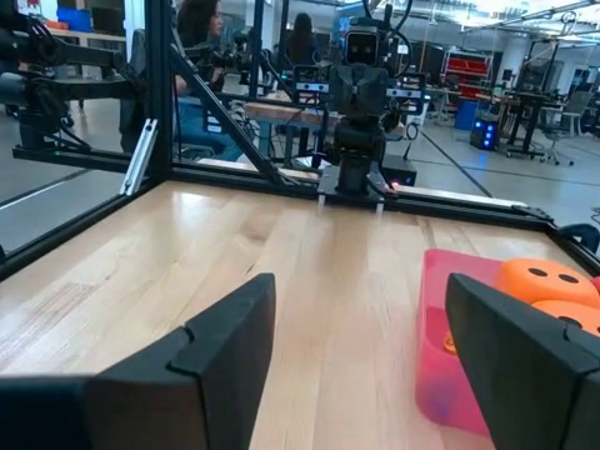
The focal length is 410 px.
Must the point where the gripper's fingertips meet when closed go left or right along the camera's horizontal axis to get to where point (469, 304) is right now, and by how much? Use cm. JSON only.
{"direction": "right", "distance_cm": 2.0}

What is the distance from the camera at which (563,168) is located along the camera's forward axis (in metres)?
4.73

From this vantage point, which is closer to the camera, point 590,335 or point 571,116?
point 590,335

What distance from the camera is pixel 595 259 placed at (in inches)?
23.24

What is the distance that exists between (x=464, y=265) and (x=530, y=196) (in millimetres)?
3611

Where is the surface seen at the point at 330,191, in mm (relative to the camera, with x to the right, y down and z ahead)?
(57, -60, 740)

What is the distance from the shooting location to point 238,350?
76 mm

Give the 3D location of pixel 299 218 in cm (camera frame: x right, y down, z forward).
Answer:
(0.0, -1.1, 65.5)

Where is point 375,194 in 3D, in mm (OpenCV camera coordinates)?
(142, -57, 750)

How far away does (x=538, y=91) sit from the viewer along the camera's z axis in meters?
4.49

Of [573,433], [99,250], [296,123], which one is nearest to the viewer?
[573,433]

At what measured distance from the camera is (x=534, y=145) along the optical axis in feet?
15.99

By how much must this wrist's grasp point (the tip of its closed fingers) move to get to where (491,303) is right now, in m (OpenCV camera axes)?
(0.022, -0.002, -0.026)

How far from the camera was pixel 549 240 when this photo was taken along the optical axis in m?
0.68

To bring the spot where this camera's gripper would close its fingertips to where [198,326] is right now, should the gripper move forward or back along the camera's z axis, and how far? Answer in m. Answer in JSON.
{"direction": "back", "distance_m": 0.032}

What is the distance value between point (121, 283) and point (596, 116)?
5.72m

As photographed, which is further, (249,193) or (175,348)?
(249,193)

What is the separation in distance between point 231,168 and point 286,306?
469 mm

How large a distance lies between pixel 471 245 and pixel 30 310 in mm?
568

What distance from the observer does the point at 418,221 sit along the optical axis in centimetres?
69.9

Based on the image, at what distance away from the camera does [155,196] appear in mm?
683

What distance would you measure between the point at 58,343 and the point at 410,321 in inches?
12.56

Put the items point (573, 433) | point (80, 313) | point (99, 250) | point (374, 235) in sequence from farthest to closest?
point (374, 235) > point (99, 250) > point (80, 313) > point (573, 433)

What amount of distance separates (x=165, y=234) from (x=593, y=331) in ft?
1.59

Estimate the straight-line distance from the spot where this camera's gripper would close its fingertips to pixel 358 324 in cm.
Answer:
30.7

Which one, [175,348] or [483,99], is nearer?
[175,348]

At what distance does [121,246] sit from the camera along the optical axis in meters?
0.51
